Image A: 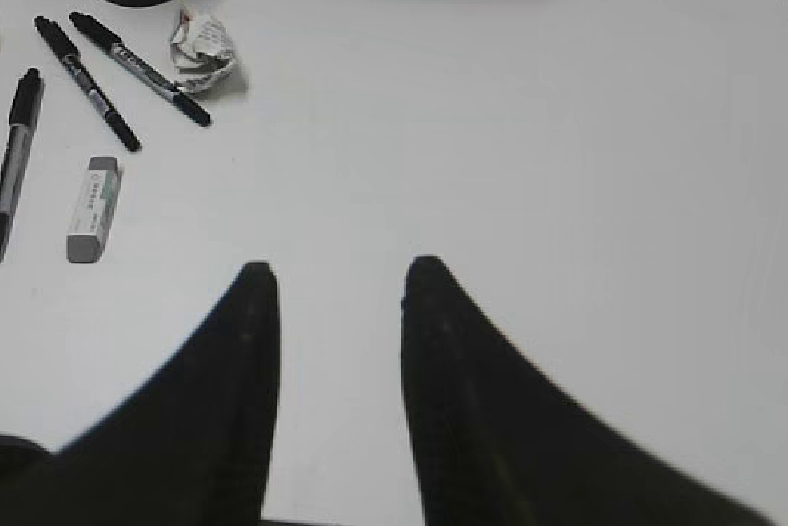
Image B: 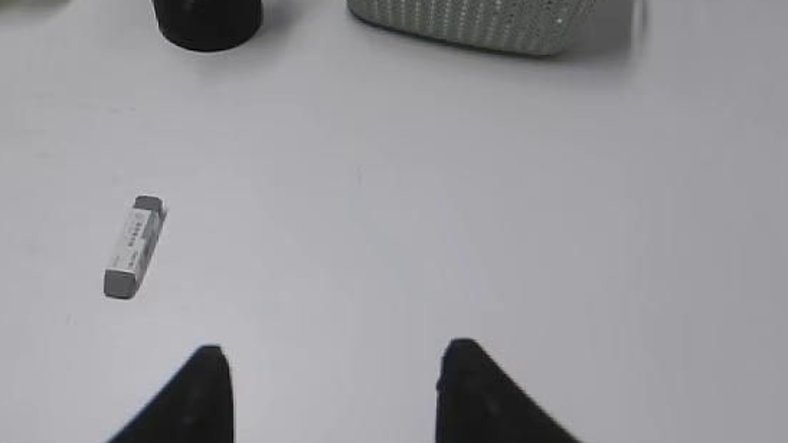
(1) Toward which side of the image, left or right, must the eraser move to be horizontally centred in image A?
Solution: right
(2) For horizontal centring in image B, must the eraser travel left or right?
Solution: right
